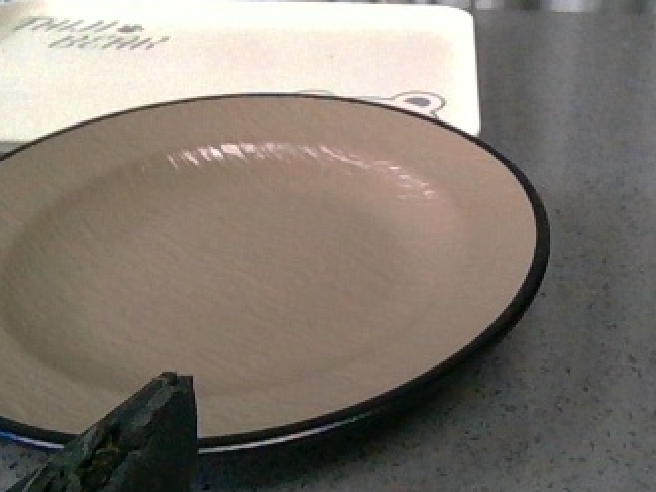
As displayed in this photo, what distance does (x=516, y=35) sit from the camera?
0.636 m

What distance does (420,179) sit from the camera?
13.34 inches

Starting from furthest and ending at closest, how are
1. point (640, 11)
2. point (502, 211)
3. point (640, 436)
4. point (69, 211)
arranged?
point (640, 11) > point (69, 211) > point (502, 211) > point (640, 436)

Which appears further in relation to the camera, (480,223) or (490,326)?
(480,223)

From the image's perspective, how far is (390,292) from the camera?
0.982 ft

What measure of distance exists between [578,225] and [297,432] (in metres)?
0.217

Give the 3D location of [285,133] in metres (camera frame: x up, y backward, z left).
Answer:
(0.052, -0.375, 0.019)

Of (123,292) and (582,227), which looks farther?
(582,227)

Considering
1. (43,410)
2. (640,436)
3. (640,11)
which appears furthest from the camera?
(640,11)

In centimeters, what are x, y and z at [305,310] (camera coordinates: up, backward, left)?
(-2.3, -30.0, 0.7)

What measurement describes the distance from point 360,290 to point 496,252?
2.19 inches

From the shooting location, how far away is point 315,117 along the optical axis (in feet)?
1.232

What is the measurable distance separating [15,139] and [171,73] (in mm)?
132

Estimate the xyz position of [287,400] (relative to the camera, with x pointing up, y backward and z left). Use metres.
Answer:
(-0.043, -0.227, 0.010)

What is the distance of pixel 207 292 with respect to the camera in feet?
1.030

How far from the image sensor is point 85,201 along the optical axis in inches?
13.39

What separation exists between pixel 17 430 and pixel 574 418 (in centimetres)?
17.1

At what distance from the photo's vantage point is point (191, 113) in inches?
14.92

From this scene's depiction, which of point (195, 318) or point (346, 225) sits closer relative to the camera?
point (195, 318)

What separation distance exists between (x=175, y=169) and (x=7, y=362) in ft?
0.455

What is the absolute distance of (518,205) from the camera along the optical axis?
0.973ft

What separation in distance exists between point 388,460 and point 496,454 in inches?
1.38

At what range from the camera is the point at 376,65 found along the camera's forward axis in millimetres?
563
